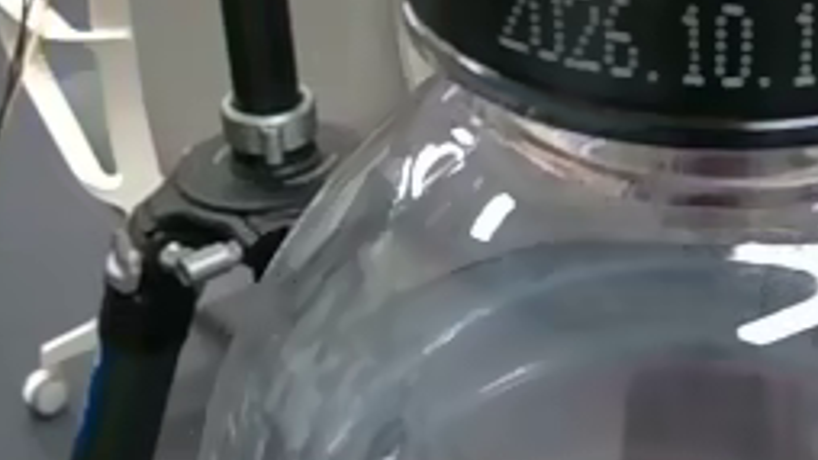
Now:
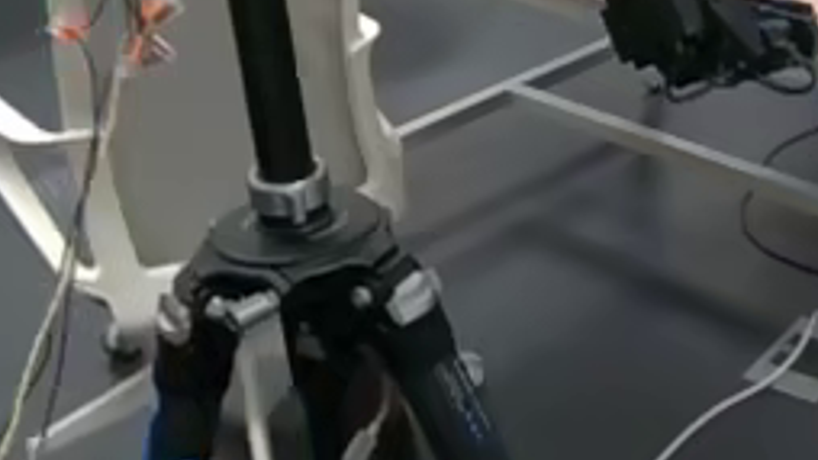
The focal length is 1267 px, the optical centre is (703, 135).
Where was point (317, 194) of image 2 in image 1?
[300, 132]
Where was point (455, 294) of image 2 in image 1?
hidden
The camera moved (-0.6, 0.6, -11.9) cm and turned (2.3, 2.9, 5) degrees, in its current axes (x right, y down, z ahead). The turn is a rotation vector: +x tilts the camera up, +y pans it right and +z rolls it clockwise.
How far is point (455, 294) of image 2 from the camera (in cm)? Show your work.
In image 1: hidden, so can't triangulate
Depth ≈ 242.6 cm
